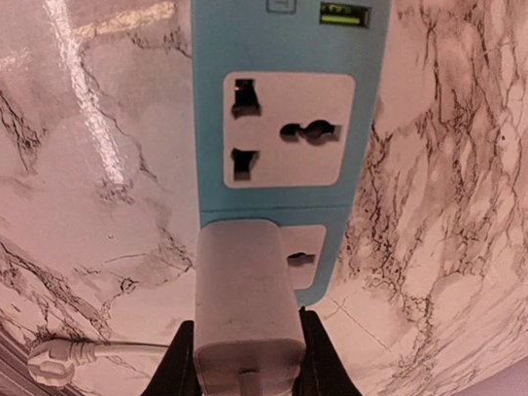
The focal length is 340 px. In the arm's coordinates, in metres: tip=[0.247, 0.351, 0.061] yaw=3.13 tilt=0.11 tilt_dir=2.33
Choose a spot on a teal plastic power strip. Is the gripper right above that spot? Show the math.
Teal plastic power strip: at (287, 1)
Spot straight below the gripper: (227, 220)
Offset right in the picture ≈ 0.013 m
Offset up in the picture ≈ 0.088 m
Picture right, in the arm's axes = (cos(yaw), sin(yaw)) = (cos(3.13), sin(3.13)) = (-1.000, 0.012)
Picture up, in the arm's axes = (-sin(yaw), cos(yaw)) = (-0.012, -1.000)
Move = offset right × picture right + offset up × picture up = 0.013 × (-1.000, 0.012) + 0.088 × (-0.012, -1.000) = (-0.014, -0.088) m
Goal = tip + move = (0.247, 0.351) + (-0.014, -0.088) = (0.233, 0.263) m
Distance to move = √((-0.014)² + (-0.088)²) = 0.089 m
Lined up (within 0.02 m)? 0.089 ≥ 0.02, so no
